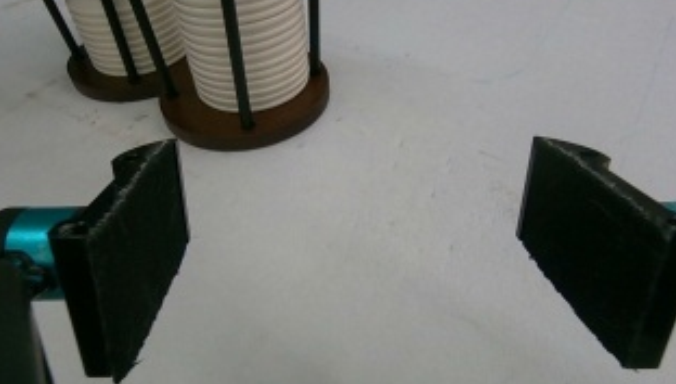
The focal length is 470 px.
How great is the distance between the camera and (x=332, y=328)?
18.5 cm

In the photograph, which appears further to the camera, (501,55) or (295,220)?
(501,55)

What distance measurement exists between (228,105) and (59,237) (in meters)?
0.212

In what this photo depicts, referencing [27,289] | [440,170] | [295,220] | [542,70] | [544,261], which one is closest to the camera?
[27,289]

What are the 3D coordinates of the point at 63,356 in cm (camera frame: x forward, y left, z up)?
(17.9, 10.8, -6.5)

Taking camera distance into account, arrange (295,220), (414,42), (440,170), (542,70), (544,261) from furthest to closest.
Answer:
(414,42), (542,70), (440,170), (295,220), (544,261)

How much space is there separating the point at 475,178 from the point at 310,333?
0.117 metres

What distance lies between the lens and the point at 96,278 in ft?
0.226

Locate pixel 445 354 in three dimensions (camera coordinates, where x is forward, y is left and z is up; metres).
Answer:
(0.176, -0.039, -0.060)

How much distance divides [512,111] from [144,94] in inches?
9.19

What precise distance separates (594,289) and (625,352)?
1.1 cm

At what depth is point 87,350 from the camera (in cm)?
7.2

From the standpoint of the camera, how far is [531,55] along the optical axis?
32.6 centimetres

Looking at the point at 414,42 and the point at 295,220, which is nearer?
the point at 295,220

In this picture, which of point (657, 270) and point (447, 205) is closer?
point (657, 270)

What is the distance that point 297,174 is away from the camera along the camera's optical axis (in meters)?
0.249

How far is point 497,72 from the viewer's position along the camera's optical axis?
1.024 feet

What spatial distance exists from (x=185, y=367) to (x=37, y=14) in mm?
410

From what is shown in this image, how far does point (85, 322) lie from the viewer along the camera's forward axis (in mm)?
71

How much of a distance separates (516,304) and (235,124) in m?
0.172

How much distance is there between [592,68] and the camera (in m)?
0.310

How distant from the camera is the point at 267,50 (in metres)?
0.253

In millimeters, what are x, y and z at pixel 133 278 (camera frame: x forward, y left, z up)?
(80, 36, -15)
